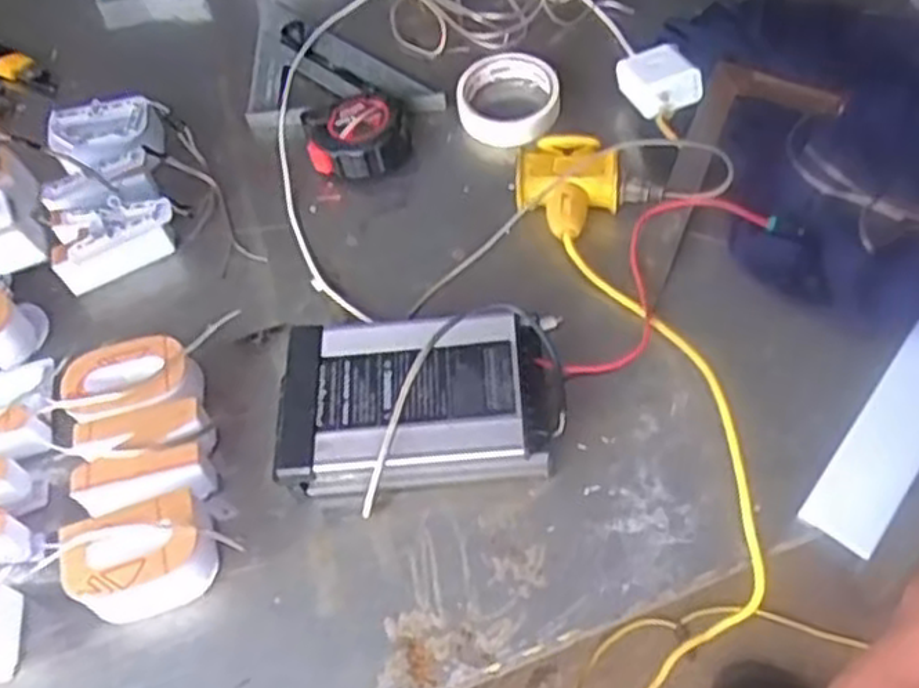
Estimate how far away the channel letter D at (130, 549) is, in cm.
59.6
